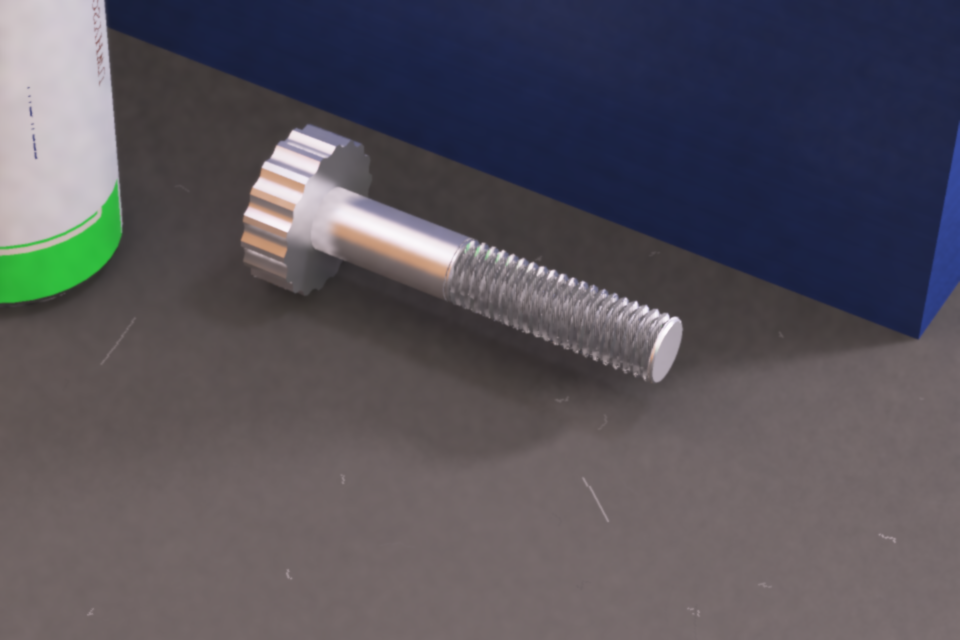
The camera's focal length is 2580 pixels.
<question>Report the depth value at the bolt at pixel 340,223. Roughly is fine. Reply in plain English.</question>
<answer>Roughly 23 inches.</answer>
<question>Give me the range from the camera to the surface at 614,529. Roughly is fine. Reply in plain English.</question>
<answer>The surface at 614,529 sits about 22 inches away.</answer>
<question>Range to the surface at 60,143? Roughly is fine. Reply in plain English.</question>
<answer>Roughly 23 inches.</answer>
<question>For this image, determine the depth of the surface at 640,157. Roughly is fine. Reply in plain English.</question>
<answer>The depth is 24 inches.</answer>
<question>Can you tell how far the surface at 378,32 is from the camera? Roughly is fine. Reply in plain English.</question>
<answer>Looks like 25 inches.</answer>
